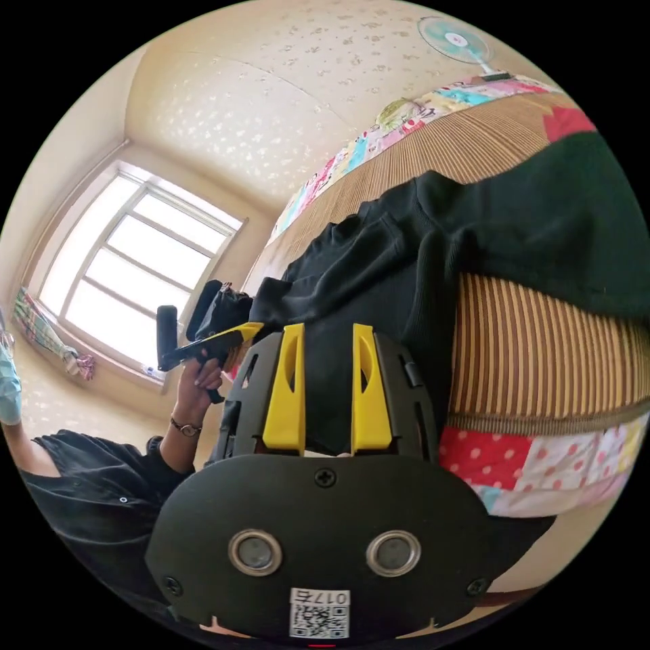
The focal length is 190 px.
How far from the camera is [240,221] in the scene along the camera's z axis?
195.5cm

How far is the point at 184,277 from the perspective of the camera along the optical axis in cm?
175.6

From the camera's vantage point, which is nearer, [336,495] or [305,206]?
[336,495]

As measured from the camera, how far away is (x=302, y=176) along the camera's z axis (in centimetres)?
153.5

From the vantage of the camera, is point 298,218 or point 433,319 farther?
point 298,218

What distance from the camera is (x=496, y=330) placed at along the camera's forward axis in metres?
0.136

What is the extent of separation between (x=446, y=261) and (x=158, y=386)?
2.326m

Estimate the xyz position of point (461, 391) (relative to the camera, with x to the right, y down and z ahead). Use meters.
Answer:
(0.125, 0.054, 0.143)

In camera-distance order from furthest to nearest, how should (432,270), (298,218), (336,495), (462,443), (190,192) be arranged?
(190,192)
(298,218)
(432,270)
(462,443)
(336,495)

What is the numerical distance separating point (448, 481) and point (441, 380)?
5.00 inches

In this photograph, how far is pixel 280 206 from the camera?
6.574ft

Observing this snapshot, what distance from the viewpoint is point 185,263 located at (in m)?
1.764

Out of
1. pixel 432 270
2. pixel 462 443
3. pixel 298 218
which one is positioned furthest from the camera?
pixel 298 218

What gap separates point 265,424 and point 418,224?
31.7 centimetres

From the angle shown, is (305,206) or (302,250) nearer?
(302,250)

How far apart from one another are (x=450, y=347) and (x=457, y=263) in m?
0.091

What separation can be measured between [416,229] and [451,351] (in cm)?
19.4

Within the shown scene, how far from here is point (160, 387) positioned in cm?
145.7

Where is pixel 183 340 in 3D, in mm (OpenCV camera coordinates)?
(-1447, 79, 1615)

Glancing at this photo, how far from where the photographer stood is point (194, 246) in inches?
71.43

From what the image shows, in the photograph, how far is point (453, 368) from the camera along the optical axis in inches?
6.17

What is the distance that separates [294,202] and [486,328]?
188.0cm

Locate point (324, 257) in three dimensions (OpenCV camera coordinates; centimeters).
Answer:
(-0.2, -19.0, 46.1)
